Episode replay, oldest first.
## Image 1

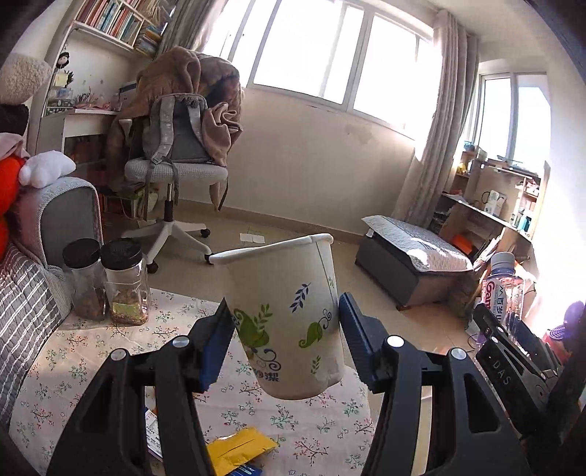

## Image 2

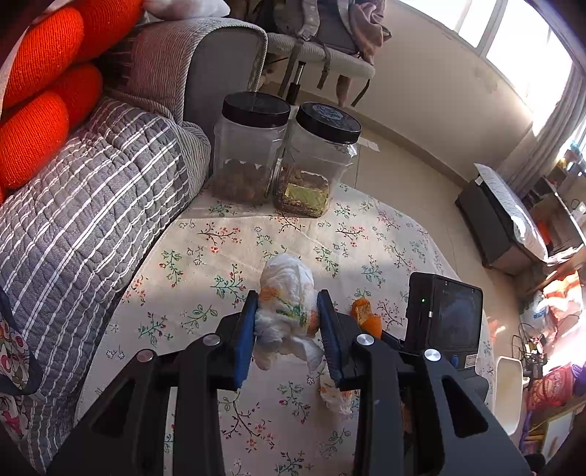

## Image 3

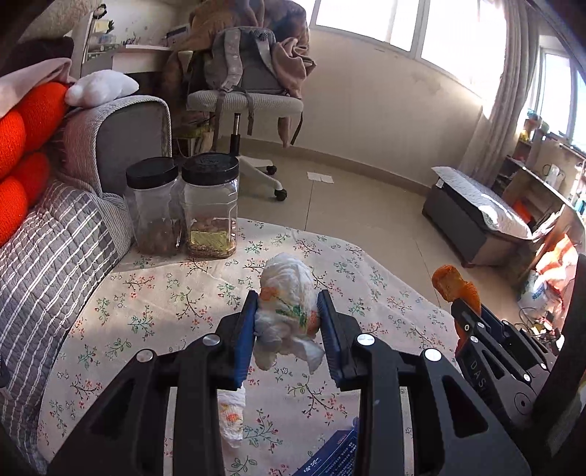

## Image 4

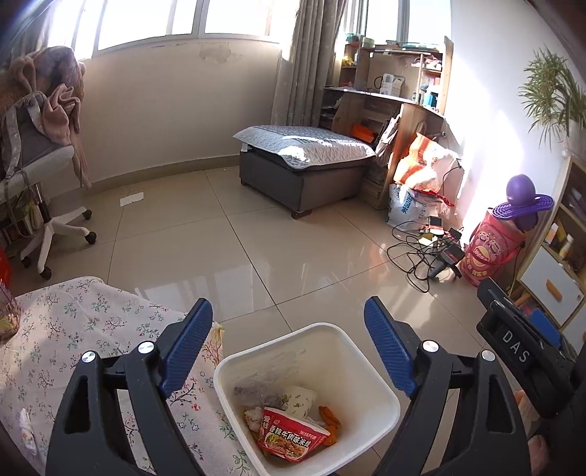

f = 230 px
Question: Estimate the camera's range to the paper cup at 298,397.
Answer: About 39.3 centimetres

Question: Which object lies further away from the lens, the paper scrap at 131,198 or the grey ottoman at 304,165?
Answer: The paper scrap

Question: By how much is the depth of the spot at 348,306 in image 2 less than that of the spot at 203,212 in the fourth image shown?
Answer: 81.5 centimetres

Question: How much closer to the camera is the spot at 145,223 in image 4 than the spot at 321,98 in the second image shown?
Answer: 42.4 centimetres

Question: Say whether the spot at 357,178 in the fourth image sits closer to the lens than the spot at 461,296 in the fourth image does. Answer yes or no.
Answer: No

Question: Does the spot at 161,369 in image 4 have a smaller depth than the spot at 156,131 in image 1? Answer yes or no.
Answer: Yes

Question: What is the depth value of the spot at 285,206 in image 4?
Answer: About 121.5 centimetres

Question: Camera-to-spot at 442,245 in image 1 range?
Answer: About 117.7 centimetres

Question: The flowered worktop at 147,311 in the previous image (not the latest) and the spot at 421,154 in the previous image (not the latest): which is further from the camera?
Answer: The spot at 421,154 in the previous image (not the latest)

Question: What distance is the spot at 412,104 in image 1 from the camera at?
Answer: About 146.8 centimetres

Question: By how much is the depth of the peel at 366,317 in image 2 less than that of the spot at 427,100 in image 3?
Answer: 92.4 centimetres

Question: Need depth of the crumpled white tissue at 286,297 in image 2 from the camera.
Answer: About 10.4 centimetres

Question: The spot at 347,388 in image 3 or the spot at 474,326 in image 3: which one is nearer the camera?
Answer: The spot at 347,388 in image 3

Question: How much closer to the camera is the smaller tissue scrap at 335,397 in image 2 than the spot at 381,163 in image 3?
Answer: 141.0 centimetres

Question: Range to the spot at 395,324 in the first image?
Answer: About 99.9 centimetres

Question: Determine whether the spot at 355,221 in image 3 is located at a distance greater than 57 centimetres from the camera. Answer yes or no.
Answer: Yes

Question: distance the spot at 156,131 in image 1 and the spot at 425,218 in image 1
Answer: About 194.1 centimetres

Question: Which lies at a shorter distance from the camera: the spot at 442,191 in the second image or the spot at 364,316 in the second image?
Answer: The spot at 364,316 in the second image

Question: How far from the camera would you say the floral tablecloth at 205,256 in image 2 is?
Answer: About 27.7 centimetres

